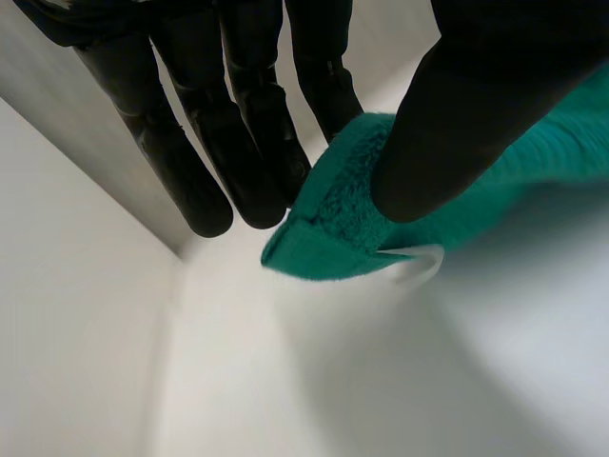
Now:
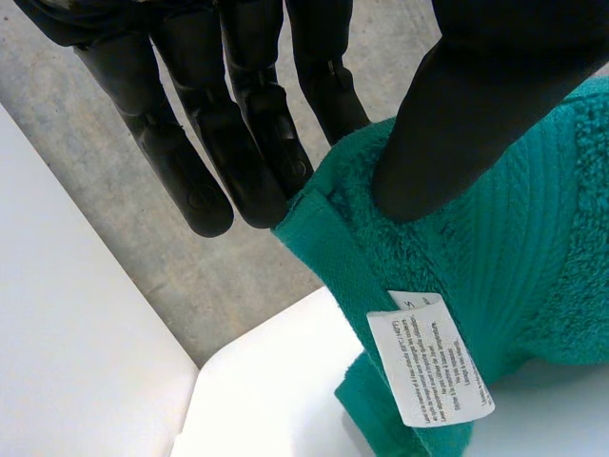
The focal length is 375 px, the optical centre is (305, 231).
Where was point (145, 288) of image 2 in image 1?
[117, 194]
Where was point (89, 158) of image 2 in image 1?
[21, 59]
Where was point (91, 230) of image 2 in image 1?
[47, 142]
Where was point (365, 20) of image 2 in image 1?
out of view
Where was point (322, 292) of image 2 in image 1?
hidden
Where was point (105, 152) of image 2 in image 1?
[36, 51]
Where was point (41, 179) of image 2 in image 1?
out of view
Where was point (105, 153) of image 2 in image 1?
[37, 52]
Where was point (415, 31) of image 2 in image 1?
out of view
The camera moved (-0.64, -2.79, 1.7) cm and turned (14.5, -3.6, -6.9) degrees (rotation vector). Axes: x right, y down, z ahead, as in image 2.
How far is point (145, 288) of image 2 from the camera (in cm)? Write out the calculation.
Match in image 1: (117, 194)
Lens distortion: small
With the camera's turn undone = (117, 194) rotated by (-14.5, 3.6, 6.9) degrees = (146, 269)
Shift in y = 269 − 288 = -19 px
Pixels from centre = 269 − 231 = 38 px
Depth = (focal length × move down − pixels from centre × move ahead) / shift = (375 × (-2.79) − 38 × 1.7) / (-19) = (-1046.25 − 64.6) / (-19) = -1110.85 / (-19) = 58.5 cm
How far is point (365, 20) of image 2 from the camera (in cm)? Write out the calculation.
Match in image 1: out of view, so can't triangulate
Depth by eye ≈ 53.5 cm
